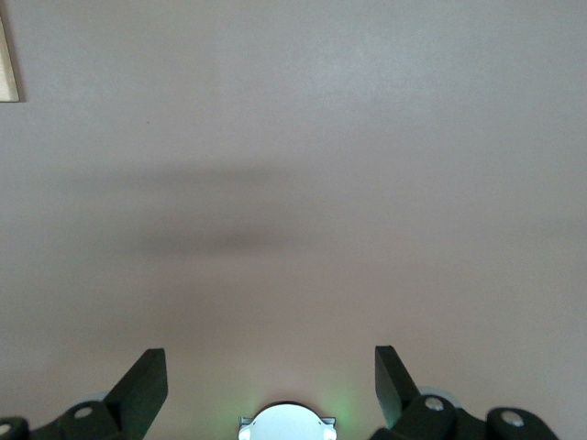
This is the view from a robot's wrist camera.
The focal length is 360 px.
Question: the point at (x=263, y=68) vs the point at (x=163, y=400), which is further away
Answer: the point at (x=263, y=68)

Question: Depth estimate for the point at (x=294, y=216), please. Give it in cm.
Answer: 57.1 centimetres

Question: How much distance lies between the point at (x=252, y=372) and the point at (x=560, y=219), point to point, in cm?
Answer: 58.9 centimetres

